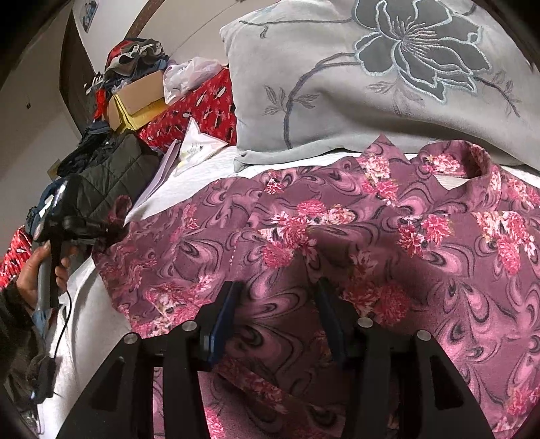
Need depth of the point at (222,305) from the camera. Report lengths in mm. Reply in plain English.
That's 90 millimeters.
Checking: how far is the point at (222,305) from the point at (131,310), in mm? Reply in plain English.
Looks like 105 millimeters.
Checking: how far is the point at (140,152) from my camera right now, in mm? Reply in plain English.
Looks like 469 millimeters.
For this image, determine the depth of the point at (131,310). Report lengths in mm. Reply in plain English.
Maybe 131 millimeters.
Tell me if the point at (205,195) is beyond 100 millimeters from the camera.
yes
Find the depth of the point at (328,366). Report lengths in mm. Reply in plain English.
I'd estimate 74 millimeters.
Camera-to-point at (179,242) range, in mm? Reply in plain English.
179 millimeters or so.
